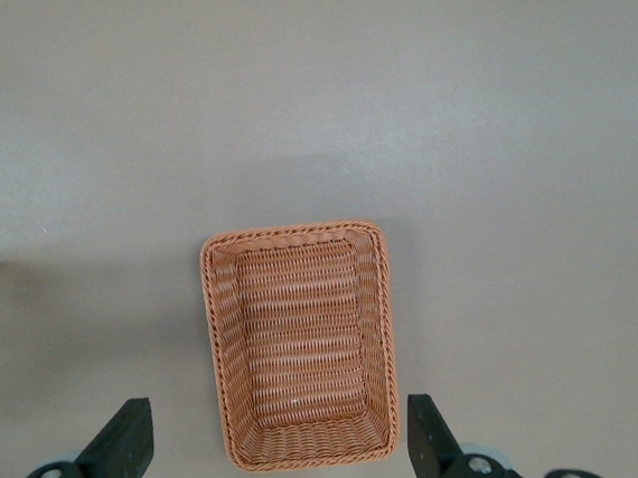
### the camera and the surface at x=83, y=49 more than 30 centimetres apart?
Yes

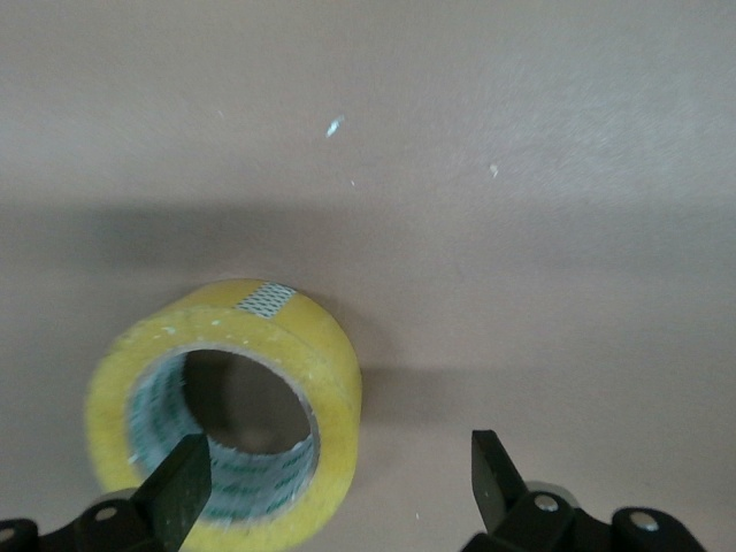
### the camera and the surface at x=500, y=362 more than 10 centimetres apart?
Yes

